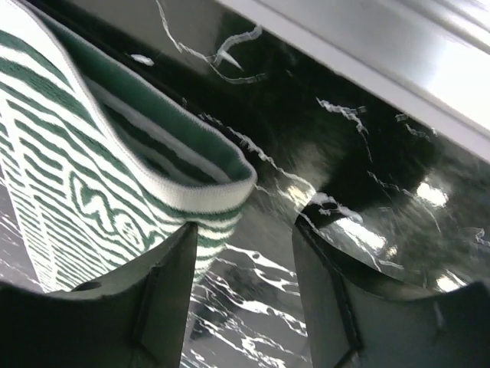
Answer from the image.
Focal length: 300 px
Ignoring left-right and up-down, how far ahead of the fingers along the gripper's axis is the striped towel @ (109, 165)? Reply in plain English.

Roughly 4.2 cm ahead of the tips.

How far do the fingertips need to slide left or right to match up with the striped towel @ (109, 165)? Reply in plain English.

Looks like 8.0 cm left.

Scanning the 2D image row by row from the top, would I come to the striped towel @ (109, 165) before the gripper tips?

Yes.

